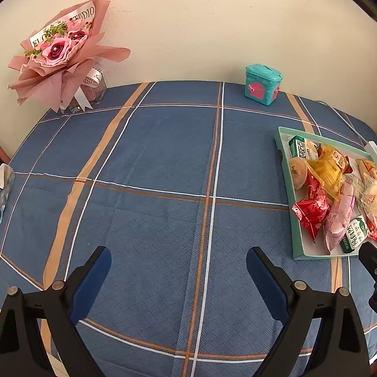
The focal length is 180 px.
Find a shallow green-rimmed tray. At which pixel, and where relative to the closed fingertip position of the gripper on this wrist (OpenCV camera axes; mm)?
[284, 162], offset (169, -86, 136)

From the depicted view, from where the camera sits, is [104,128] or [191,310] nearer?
[191,310]

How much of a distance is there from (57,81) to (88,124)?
0.151m

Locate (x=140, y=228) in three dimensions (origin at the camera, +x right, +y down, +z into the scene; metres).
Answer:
(-0.063, 0.053, 0.227)

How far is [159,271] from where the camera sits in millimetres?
196

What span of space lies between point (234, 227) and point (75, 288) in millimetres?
199

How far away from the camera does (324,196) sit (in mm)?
194

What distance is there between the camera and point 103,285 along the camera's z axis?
0.600ft

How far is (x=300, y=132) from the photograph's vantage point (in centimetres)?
29.6

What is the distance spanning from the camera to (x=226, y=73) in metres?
0.431

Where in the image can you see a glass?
(99, 92)

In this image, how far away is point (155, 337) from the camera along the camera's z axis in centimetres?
15.0

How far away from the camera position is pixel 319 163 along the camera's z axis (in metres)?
0.212

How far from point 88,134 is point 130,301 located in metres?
0.350

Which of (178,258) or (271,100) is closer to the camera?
(178,258)

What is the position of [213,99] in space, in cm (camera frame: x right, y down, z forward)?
(6.2, -21.5, 39.0)

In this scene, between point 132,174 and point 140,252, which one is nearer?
point 140,252

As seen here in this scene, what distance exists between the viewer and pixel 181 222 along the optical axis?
9.12 inches

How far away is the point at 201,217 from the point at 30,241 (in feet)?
0.984

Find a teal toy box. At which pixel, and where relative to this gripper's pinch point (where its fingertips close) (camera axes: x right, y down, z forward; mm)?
(262, 84), offset (187, -289, 216)
